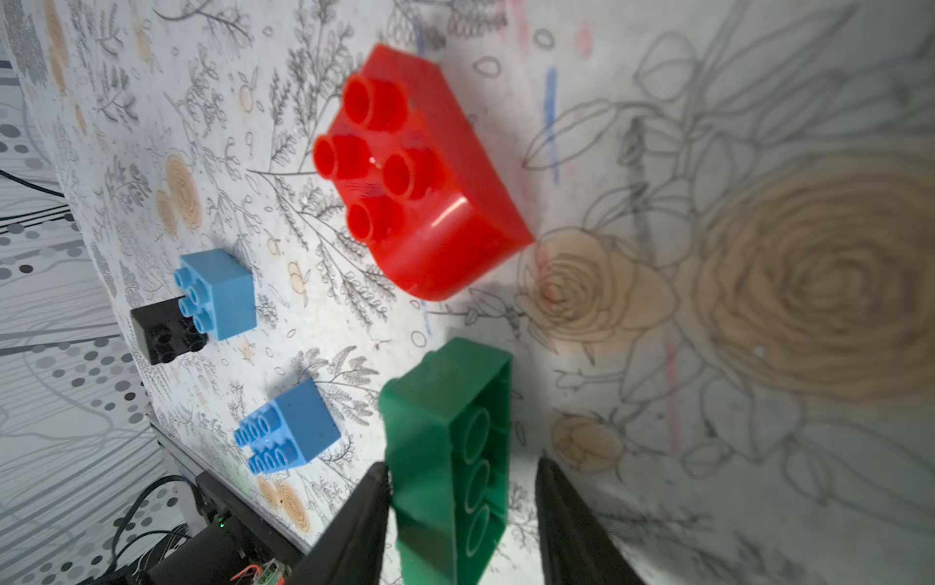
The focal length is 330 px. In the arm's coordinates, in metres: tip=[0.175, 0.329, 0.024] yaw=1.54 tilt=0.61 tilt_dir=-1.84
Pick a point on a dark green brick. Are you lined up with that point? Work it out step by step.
Dark green brick: pixel (450, 445)
Spot straight below the gripper: (464, 479)
Offset right in the image ≈ 0.006 m, ignoring height (the point only appears left of the landing spot because of the viewpoint)
Offset up in the image ≈ 0.024 m
Image right, in the arm's axes = (cos(yaw), sin(yaw)) = (cos(1.54), sin(1.54)) = (0.031, 1.000)
Image up, in the arm's axes = (-sin(yaw), cos(yaw)) = (-1.000, 0.031)
Move = offset right · image right + offset up · image up = 0.006 · (0.031, 1.000) + 0.024 · (-1.000, 0.031) = (-0.024, 0.007) m
New position = tip + move = (0.175, 0.329) + (-0.024, 0.007) = (0.151, 0.336) m
Length of the move = √((-0.024)² + 0.007²) = 0.025 m
Lined up (within 0.02 m)? 0.025 ≥ 0.02, so no
